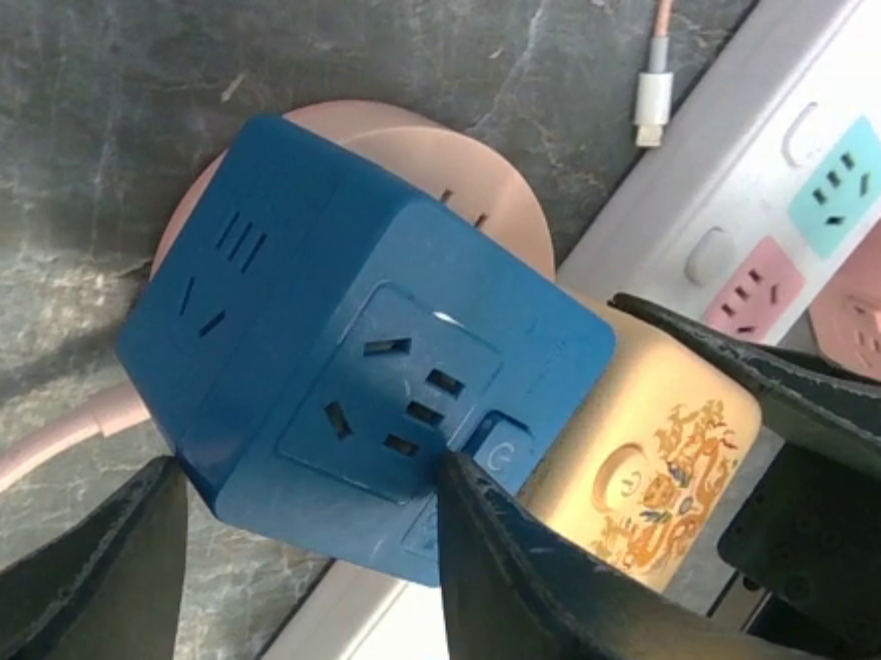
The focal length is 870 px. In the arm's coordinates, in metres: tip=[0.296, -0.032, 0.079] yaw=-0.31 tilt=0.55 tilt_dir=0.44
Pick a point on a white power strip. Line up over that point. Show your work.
White power strip: at (842, 87)
Where the gripper would land: (305, 472)
Gap right in the picture ≈ 0.185 m
Gap up in the picture ≈ 0.039 m
Picture right, in the arm's axes = (cos(yaw), sin(yaw)) = (cos(-0.31), sin(-0.31)) = (0.952, -0.305)
Picture up, in the arm's axes = (-sin(yaw), cos(yaw)) = (0.305, 0.952)
Move = gap right * picture right + gap up * picture up = 0.185 * (0.952, -0.305) + 0.039 * (0.305, 0.952) = (0.188, -0.019) m
Target = tip + move = (0.296, -0.032) + (0.188, -0.019) = (0.484, -0.051) m
Length of the move = sqrt(0.188^2 + (-0.019)^2) = 0.189 m
Lined up to begin with (within 0.02 m)? 0.189 >= 0.02, so no
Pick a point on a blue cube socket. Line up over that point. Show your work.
Blue cube socket: at (348, 343)
Where the gripper would land: (305, 472)
Gap right in the picture ≈ 0.003 m
Gap up in the picture ≈ 0.029 m
Picture right, in the arm's axes = (cos(yaw), sin(yaw)) = (cos(-0.31), sin(-0.31)) = (0.952, -0.305)
Picture up, in the arm's axes = (-sin(yaw), cos(yaw)) = (0.305, 0.952)
Move = gap right * picture right + gap up * picture up = 0.003 * (0.952, -0.305) + 0.029 * (0.305, 0.952) = (0.012, 0.027) m
Target = tip + move = (0.296, -0.032) + (0.012, 0.027) = (0.308, -0.005) m
Length of the move = sqrt(0.012^2 + 0.027^2) = 0.030 m
Lined up to begin with (within 0.02 m)? 0.030 >= 0.02, so no
